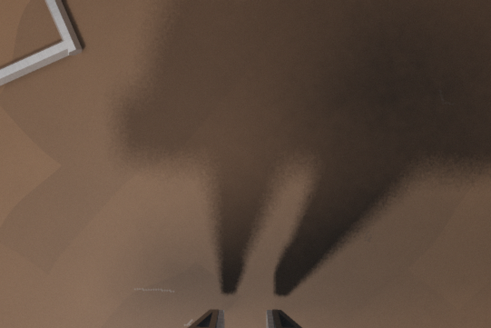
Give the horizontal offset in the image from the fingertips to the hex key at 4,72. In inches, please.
I'd say 3.3 inches to the left.
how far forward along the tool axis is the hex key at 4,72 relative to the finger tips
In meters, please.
0.014 meters forward.
